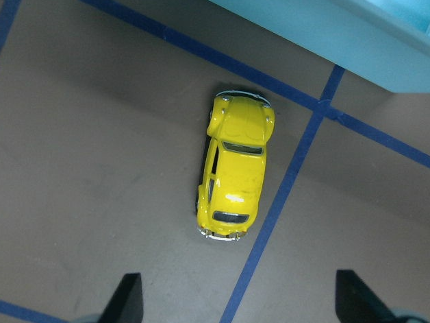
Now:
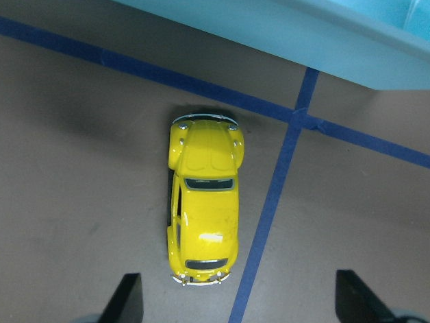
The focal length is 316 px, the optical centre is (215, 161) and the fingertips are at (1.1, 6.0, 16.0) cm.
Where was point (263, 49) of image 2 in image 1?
[301, 44]
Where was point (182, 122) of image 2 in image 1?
[224, 95]
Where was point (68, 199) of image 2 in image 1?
[118, 150]
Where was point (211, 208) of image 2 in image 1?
[242, 168]
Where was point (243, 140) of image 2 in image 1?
[274, 119]
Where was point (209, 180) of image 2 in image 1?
[243, 145]
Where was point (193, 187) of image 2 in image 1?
[229, 148]
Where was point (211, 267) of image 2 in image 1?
[234, 221]
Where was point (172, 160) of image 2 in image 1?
[212, 127]
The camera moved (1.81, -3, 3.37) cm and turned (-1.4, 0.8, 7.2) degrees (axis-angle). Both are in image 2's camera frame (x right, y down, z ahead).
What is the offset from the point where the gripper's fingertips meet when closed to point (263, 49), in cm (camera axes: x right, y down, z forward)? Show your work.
Same point in image 1: (301, 44)
Lens distortion: small
Corrected for the turn = (301, 44) rotated by (1.4, -0.8, -7.2) degrees = (281, 26)
Disparity in y = 26 - 49 = -23 px
Pixels from centre = 26 - 161 = -135 px
Depth = (focal length × move down - pixels from centre × move ahead) / disparity = (316 × (-3) - (-135) × 3.37) / (-23) = (-948 - (-454.95)) / (-23) = -493.05 / (-23) = 21.4 cm
Right of the camera = (x - centre x) × depth / focal length = (263 - 215) × 21.4 / 316 = 3.3 cm
Down from the camera = (y - centre y) × depth / focal length = (49 - 161) × 21.4 / 316 = -7.6 cm
Offset = (right, down, depth) - fingertips = (3.3, -7.6, 21.4) - (1.1, 6.0, 16.0) = (2.2, -13.6, 5.4) cm
Is that point where the fingertips would close? no
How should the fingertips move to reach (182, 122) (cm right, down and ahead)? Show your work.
Same point in image 1: (224, 95)
Lens distortion: small
Corrected for the turn = (224, 95) rotated by (1.4, -0.8, -7.2) degrees = (211, 87)
Disparity in y = 87 - 122 = -35 px
Pixels from centre = 87 - 161 = -74 px
Depth = (focal length × move down - pixels from centre × move ahead) / disparity = (316 × (-3) - (-74) × 3.37) / (-35) = (-948 - (-249.38)) / (-35) = -698.62 / (-35) = 20.0 cm
Right of the camera = (x - centre x) × depth / focal length = (182 - 215) × 20.0 / 316 = -2.1 cm
Down from the camera = (y - centre y) × depth / focal length = (122 - 161) × 20.0 / 316 = -2.5 cm
Offset = (right, down, depth) - fingertips = (-2.1, -2.5, 20.0) - (1.1, 6.0, 16.0) = (-3.2, -8.5, 4.0) cm
Is that point where the fingertips would close? no
